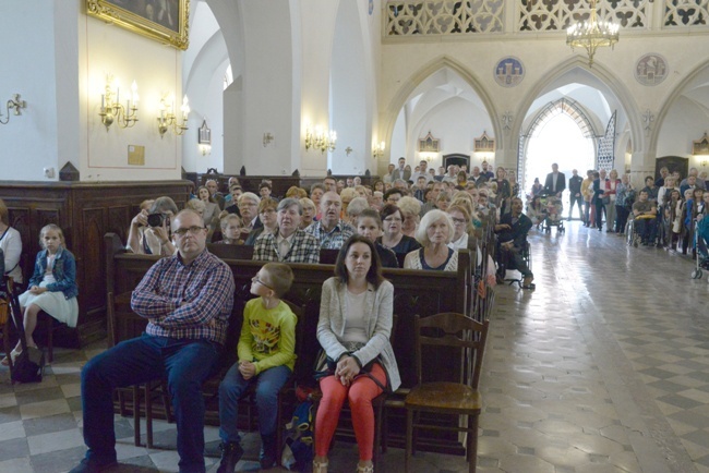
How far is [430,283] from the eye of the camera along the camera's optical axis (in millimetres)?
3854

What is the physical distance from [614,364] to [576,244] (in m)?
9.48

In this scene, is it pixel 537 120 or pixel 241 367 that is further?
pixel 537 120

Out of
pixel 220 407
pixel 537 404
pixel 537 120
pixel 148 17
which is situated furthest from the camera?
pixel 537 120

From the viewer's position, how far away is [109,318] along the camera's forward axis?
4051mm

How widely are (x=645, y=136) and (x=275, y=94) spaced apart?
11.9 meters

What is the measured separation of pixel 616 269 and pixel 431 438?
8092mm

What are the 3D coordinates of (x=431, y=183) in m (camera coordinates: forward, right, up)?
(10.38, 1.29, 0.89)

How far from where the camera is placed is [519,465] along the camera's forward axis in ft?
11.9

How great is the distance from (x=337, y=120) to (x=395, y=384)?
14.7 m

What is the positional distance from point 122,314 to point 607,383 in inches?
150

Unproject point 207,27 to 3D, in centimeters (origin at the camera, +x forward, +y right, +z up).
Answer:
(1795, -427, 607)

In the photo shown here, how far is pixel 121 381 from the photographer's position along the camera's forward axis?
11.6ft

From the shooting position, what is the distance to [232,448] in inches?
135

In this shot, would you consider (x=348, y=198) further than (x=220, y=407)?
Yes

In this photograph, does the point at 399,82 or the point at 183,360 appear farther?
the point at 399,82

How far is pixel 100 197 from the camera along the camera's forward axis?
6.19m

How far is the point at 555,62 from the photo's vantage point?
17.9m

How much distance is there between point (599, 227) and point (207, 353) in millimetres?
16903

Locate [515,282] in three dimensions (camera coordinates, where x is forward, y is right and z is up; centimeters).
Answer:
(959, 250, -72)

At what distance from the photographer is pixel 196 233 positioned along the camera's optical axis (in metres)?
3.75

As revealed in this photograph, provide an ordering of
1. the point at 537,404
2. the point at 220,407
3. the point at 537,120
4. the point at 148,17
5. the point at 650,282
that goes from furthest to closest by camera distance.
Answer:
the point at 537,120
the point at 650,282
the point at 148,17
the point at 537,404
the point at 220,407

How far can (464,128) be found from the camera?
26.9 m
